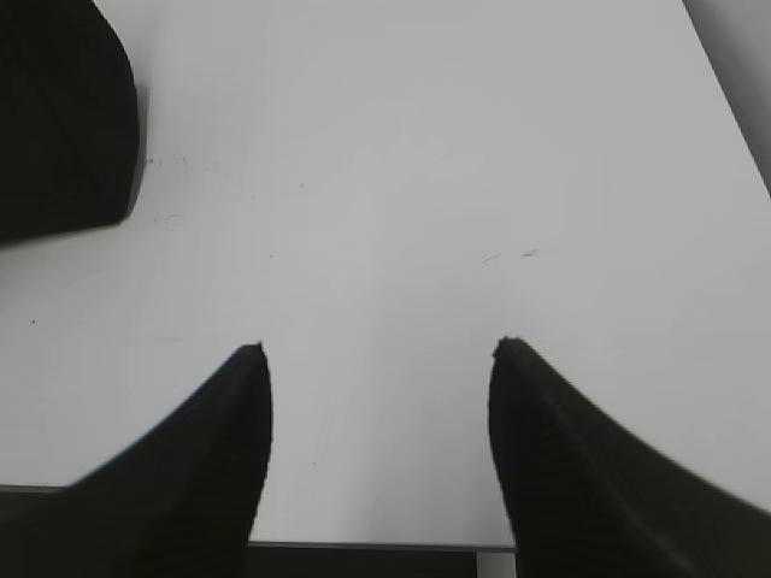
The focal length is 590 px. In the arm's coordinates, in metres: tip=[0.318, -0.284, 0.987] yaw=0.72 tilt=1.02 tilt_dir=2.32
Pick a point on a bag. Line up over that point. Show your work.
Bag: pixel (62, 122)
Where the gripper would land: (390, 555)
Error right in the picture ≈ -0.189 m
Error up in the picture ≈ 0.224 m
Picture right, in the arm's axes = (cos(yaw), sin(yaw)) = (cos(0.72), sin(0.72)) = (0.752, 0.659)
Picture up, in the arm's axes = (-sin(yaw), cos(yaw)) = (-0.659, 0.752)
Move = error right × picture right + error up × picture up = -0.189 × (0.752, 0.659) + 0.224 × (-0.659, 0.752) = (-0.290, 0.044) m
Goal = tip + move = (0.318, -0.284) + (-0.290, 0.044) = (0.028, -0.240) m
Distance to move = √((-0.290)² + 0.044²) = 0.293 m
Lined up before moving (within 0.02 m)? 0.293 ≥ 0.02, so no
